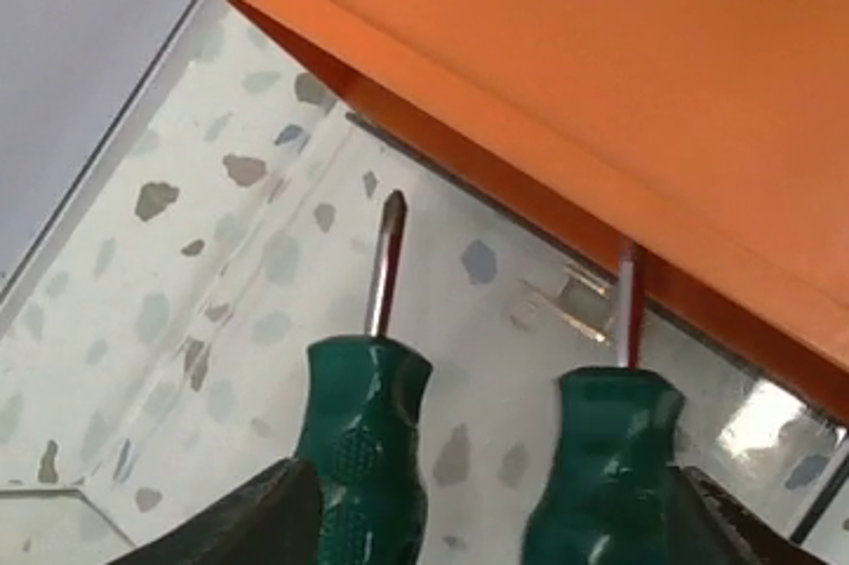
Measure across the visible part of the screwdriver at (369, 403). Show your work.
True span ≈ 2.5 cm
Edge pixels: (305, 401), (418, 405)
Span in pixels = sqrt((418 - 305)^2 + (405 - 401)^2) = 113 px
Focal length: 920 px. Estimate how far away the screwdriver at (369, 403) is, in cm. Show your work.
Distance from the camera = focal length * true span / span in pixels = 920 * 2.5 / 113 = 20.4 cm
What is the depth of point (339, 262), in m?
0.327
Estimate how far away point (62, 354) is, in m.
0.354
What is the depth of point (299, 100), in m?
0.344
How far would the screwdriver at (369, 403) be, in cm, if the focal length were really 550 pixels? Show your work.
Distance from the camera = focal length * true span / span in pixels = 550 * 2.5 / 113 = 12.2 cm
